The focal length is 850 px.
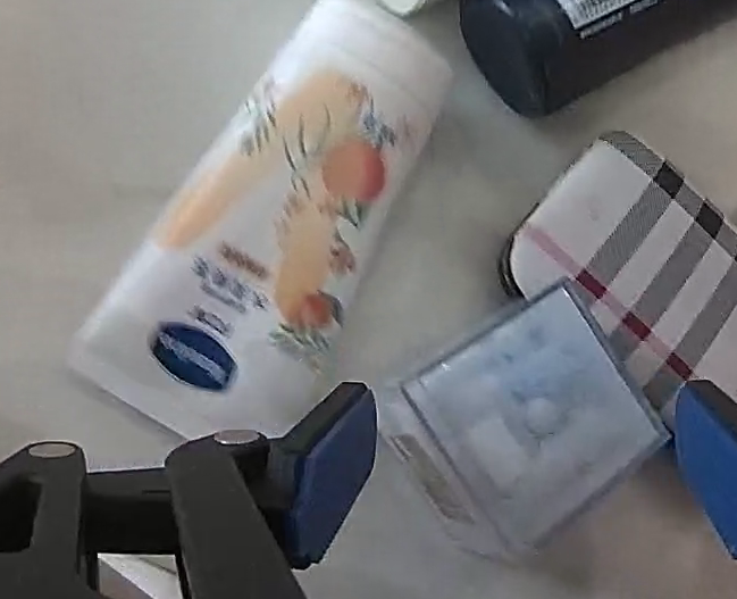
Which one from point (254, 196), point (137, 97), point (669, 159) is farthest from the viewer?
point (669, 159)

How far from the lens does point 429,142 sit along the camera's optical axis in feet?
0.749

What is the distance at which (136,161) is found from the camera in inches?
8.43

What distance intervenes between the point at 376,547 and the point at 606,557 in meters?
0.064

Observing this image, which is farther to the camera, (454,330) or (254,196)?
(454,330)

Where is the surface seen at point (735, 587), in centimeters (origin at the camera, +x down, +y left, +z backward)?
(8.9, -10.5, -22.6)

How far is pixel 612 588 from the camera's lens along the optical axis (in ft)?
0.724

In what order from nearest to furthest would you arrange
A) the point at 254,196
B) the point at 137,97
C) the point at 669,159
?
the point at 254,196 < the point at 137,97 < the point at 669,159

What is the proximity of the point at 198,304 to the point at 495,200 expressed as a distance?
0.087 m

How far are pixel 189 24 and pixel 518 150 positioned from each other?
0.099 meters

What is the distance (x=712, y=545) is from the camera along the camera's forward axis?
8.93 inches

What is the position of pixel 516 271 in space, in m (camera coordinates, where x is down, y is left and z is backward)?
(-0.007, -0.037, -0.209)

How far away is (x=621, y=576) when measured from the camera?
22.2cm

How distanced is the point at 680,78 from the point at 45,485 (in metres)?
0.226

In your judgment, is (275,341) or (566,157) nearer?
(275,341)

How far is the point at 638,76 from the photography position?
0.805 ft

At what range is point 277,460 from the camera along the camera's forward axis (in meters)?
0.112

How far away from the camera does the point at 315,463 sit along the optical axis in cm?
11.4

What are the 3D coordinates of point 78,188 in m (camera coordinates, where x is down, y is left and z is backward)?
(-0.027, 0.076, -0.210)

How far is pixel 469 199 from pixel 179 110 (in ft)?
0.269

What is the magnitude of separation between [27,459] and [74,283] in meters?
0.115

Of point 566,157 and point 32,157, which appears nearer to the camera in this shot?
point 32,157

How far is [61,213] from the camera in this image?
0.209m
